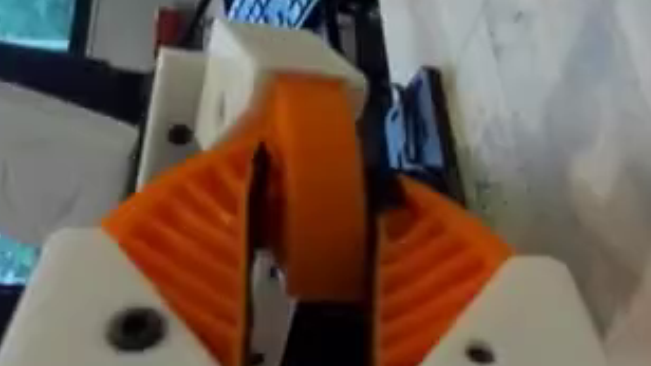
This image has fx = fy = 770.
is the camera less than 20 centimetres away from the spot at x=510, y=183
[a] Yes [b] No
[b]
From the camera, how far is the spot at x=633, y=195?
[a] 15.3 centimetres [b] 31.6 centimetres
[b]
Distance between the spot at x=45, y=155 and the spot at x=633, y=195 please
[a] 10.7 centimetres [b] 49.5 centimetres [c] 23.0 centimetres [d] 4.9 centimetres
[c]
What's the depth of the spot at x=45, y=155 in this frame?
[a] 28.3 centimetres [b] 14.4 centimetres
[a]
What's the camera's distance to the spot at x=485, y=115?
[a] 22.8 centimetres [b] 43.6 centimetres
[b]
